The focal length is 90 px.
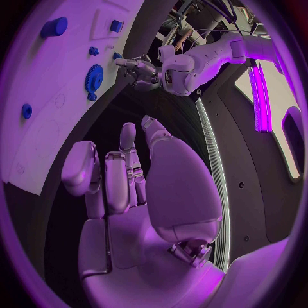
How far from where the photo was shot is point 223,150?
958 millimetres

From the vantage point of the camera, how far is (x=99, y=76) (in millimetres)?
152

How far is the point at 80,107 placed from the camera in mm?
160

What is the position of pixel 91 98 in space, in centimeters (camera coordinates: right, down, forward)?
(-15.6, -11.5, 17.4)

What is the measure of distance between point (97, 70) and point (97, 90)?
0.07 meters

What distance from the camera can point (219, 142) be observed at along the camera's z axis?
3.453ft

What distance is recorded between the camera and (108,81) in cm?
22.9

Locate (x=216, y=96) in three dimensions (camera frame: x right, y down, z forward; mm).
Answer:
(1389, -983, 1382)

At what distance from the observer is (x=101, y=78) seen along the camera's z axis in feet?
0.54

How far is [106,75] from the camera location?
0.20 meters

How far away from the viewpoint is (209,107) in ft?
4.78

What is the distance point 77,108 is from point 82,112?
2.7 cm

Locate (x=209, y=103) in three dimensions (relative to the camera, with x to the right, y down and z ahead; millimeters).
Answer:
(1245, -867, 1494)

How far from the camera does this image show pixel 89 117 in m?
0.24
